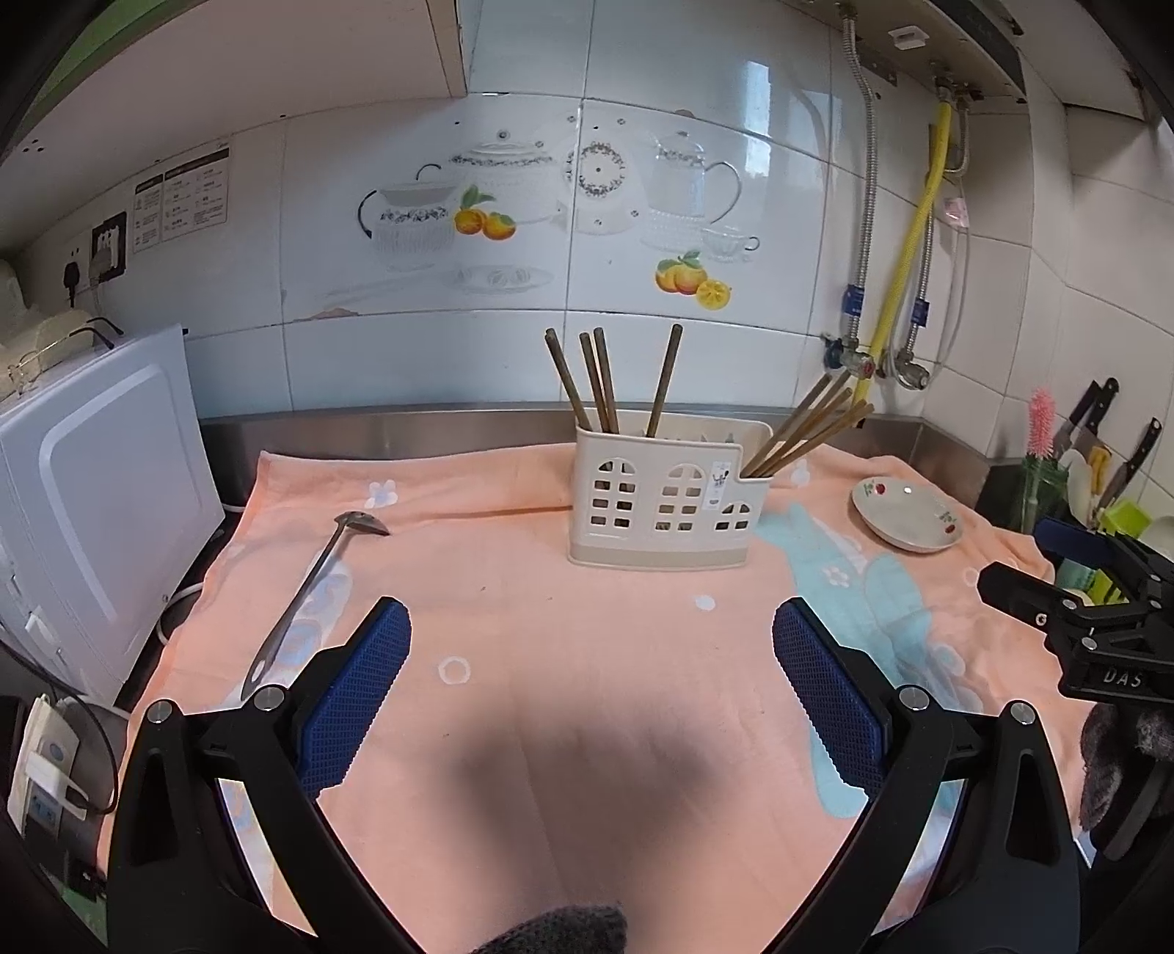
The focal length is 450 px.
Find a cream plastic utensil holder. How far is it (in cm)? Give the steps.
Location: (666, 501)
Opposite edges: (666, 568), (676, 414)
Span in pixels = √((676 - 666)² + (568 - 414)²) = 154 px
Actual span ≈ 15.4 cm
Depth = focal length · actual span / span in pixels = 450 · 15.4 / 154 = 45.0 cm
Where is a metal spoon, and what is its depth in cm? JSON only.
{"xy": [356, 521], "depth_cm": 41.3}
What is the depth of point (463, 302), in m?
0.447
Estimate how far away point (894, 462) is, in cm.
61.2
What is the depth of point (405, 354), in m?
0.460
